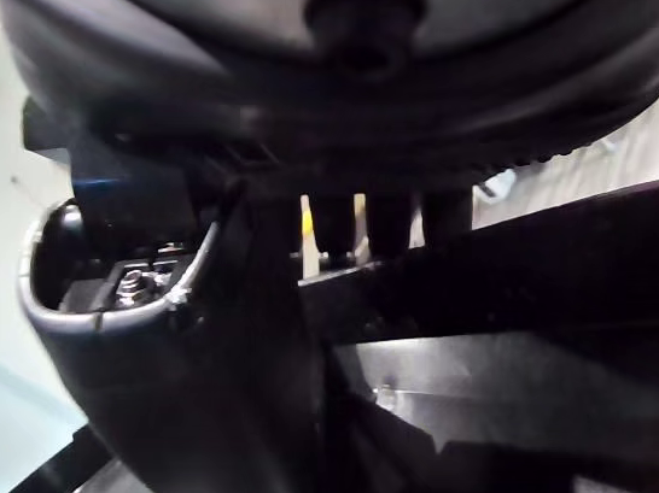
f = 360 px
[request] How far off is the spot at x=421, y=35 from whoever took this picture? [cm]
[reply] 5.0 cm
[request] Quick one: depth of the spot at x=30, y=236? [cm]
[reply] 6.0 cm
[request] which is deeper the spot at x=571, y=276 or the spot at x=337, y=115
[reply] the spot at x=571, y=276
